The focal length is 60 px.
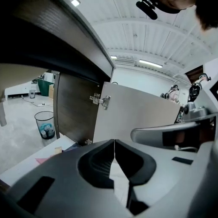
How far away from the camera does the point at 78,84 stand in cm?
33.5

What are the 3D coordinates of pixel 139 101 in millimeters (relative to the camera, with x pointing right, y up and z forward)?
(119, 28, 241)

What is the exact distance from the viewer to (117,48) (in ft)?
8.462

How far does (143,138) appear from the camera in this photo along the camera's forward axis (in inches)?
3.62

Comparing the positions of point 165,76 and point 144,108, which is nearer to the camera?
point 144,108

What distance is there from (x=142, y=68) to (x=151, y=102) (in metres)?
4.506

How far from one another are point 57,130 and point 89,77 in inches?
24.61

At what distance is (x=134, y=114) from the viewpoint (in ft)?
0.836

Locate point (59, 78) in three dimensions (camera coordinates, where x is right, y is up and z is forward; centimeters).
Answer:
(-36.4, 22.3, 38.6)

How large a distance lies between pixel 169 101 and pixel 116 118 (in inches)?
9.64

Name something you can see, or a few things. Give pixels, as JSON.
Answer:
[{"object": "waste bin", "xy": [45, 124]}]

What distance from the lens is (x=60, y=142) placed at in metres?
0.386

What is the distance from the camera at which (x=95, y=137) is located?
0.330 metres

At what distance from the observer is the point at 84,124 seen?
1.217 ft

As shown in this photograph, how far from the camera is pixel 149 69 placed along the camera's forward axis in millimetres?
3364

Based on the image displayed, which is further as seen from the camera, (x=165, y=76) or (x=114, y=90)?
(x=165, y=76)

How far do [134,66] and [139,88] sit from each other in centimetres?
151.1

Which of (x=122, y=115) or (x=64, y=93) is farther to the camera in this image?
(x=64, y=93)
